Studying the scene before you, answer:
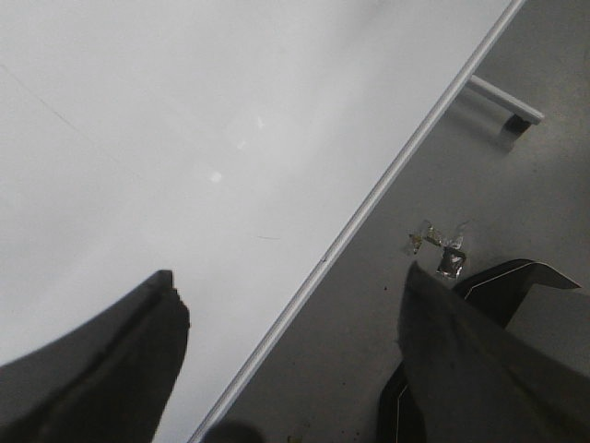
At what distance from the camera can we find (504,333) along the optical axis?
0.278ft

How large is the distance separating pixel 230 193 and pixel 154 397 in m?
0.22

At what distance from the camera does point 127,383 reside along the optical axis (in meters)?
0.08

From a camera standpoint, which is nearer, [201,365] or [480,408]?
[480,408]

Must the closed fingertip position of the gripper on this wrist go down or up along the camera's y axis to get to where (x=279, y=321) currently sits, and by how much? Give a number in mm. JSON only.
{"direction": "down", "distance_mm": 61}

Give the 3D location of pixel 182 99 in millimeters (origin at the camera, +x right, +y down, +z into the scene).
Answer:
(-66, -61, 268)

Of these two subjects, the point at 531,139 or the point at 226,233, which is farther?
the point at 531,139

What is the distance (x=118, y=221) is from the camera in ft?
0.89

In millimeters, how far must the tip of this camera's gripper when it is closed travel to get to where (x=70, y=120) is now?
183

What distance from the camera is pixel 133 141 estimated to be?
260mm

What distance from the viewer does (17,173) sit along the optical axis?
0.755 ft

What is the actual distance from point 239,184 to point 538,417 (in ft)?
0.86

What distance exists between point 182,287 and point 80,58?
0.513ft

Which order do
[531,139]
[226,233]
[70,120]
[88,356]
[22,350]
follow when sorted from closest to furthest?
[88,356] < [70,120] < [22,350] < [226,233] < [531,139]

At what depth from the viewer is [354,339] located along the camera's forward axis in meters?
0.90

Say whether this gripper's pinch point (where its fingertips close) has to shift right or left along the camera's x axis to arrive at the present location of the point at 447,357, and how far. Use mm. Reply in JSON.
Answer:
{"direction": "right", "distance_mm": 30}

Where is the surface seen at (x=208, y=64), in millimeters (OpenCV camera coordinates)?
(-51, -82, 270)

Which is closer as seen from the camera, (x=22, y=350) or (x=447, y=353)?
(x=447, y=353)

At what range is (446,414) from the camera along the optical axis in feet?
0.29

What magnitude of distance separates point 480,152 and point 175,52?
34.68 inches

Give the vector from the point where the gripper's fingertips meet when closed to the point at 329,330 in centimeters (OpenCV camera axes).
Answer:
(6.8, 22.0, 78.7)

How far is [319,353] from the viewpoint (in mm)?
891

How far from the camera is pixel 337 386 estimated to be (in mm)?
880

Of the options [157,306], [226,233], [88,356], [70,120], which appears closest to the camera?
[88,356]

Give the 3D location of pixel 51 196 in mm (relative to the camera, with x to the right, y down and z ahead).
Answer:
(-130, -4, 243)

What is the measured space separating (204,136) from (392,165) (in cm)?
16.9

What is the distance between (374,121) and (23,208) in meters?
0.24
